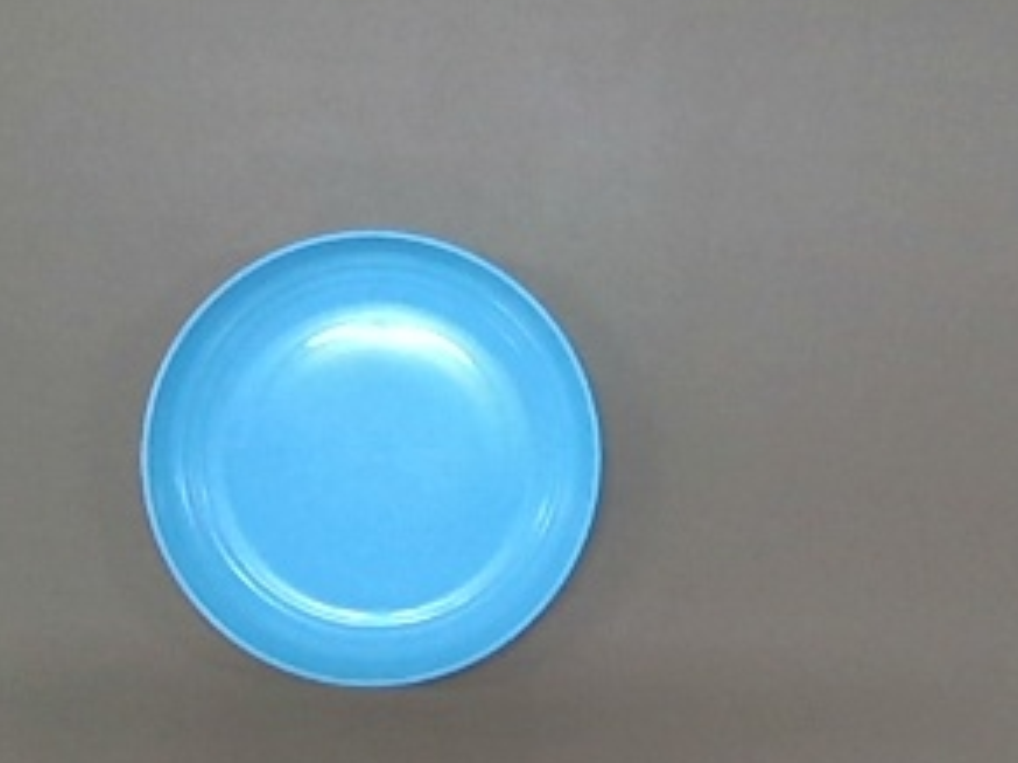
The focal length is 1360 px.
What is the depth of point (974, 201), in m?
0.625
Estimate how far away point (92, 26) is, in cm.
60.7
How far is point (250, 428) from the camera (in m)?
0.602
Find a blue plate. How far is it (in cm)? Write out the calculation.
Position in the image: (372, 425)
Edges: (210, 620), (532, 298)
Size in the image = √((532 − 210)² + (620 − 298)²) = 455 px
Real size ≈ 19.9 cm
Depth = focal length × real size / size in the image = 1360 × 19.9 / 455 = 59.5 cm
